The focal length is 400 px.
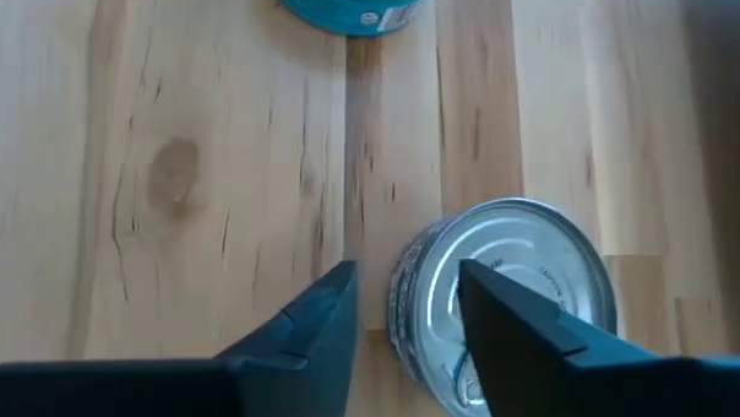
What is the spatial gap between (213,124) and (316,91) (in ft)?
0.145

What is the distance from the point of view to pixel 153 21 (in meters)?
0.158

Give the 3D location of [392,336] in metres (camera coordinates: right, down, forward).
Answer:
(0.009, 0.052, 0.161)

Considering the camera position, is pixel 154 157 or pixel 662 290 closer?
pixel 154 157

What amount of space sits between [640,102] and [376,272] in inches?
7.13

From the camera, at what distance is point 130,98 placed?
0.496 feet

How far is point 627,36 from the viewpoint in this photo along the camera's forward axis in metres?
0.226

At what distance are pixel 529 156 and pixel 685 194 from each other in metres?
0.103

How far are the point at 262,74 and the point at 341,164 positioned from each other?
0.050 meters

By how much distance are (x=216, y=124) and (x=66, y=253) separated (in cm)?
6.8

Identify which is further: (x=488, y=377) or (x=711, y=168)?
(x=711, y=168)

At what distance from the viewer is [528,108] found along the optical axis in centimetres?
19.9

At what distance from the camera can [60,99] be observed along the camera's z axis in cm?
14.5

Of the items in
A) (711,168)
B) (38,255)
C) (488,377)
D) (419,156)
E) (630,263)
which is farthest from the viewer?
(711,168)

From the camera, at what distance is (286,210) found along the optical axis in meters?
0.160

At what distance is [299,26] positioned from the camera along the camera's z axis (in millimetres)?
173

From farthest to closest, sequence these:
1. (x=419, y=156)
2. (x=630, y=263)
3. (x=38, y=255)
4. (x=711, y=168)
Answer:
(x=711, y=168), (x=630, y=263), (x=419, y=156), (x=38, y=255)

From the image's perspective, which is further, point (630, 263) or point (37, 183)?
point (630, 263)

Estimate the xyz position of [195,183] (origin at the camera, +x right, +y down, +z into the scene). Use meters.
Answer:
(-0.066, -0.010, 0.153)

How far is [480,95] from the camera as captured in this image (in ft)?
0.632

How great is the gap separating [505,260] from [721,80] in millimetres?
213

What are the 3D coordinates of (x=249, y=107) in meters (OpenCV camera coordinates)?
(-0.049, -0.041, 0.162)

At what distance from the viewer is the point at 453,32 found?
0.194 m
